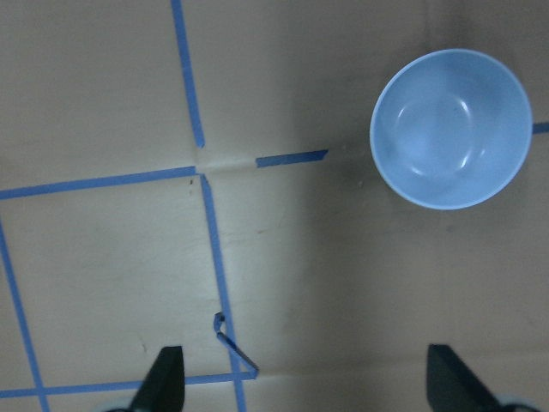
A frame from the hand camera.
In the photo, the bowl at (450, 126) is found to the right of the gripper.
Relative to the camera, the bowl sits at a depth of 15.2 in.
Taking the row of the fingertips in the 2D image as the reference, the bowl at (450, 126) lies above it.
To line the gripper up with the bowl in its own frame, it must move 4.4 in up.
